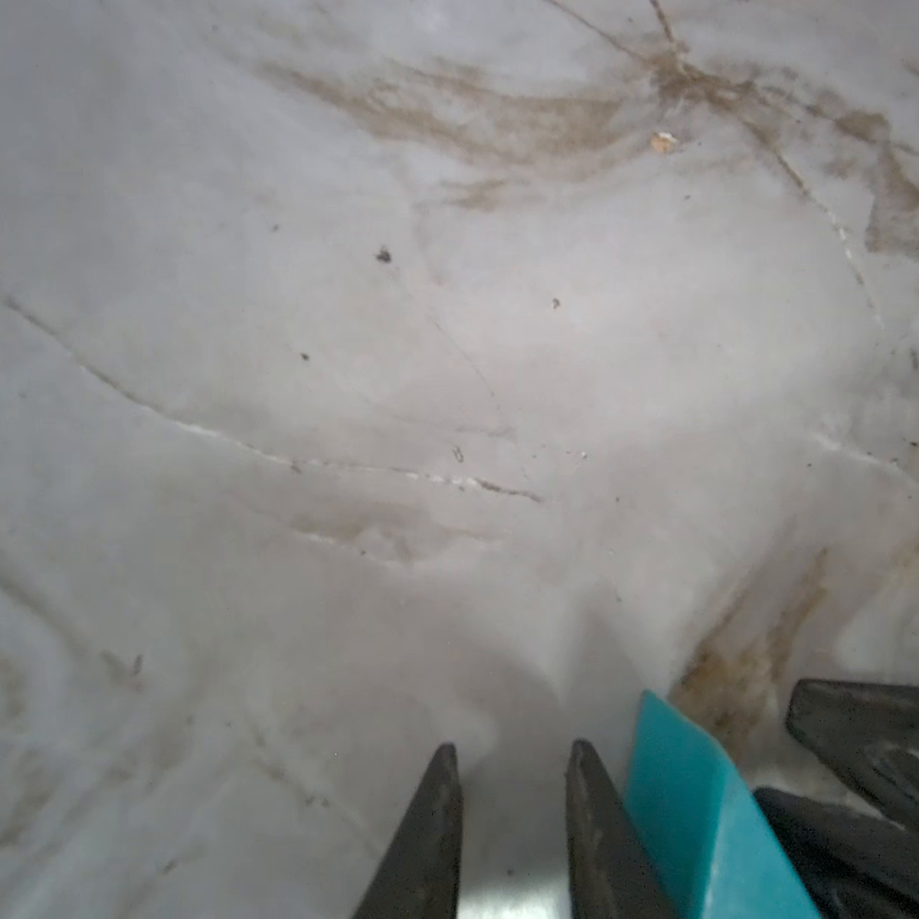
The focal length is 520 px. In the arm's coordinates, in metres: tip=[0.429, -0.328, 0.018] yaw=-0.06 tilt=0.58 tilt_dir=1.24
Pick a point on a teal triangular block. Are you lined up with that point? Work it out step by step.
Teal triangular block: pixel (684, 802)
Spot straight below the gripper: (511, 762)
Offset right in the picture: about 0.024 m
Offset up in the picture: about 0.000 m
Picture right, in the arm's axes = (cos(yaw), sin(yaw)) = (cos(-0.06), sin(-0.06)) = (0.998, -0.060)
Picture up, in the arm's axes = (-sin(yaw), cos(yaw)) = (0.060, 0.998)
Move = offset right * picture right + offset up * picture up = 0.024 * (0.998, -0.060) + 0.000 * (0.060, 0.998) = (0.024, -0.001) m
New position = tip + move = (0.429, -0.328) + (0.024, -0.001) = (0.453, -0.329) m
Length of the move = sqrt(0.024^2 + (-0.001)^2) = 0.024 m
Lined up (within 0.02 m)? 0.024 >= 0.02, so no
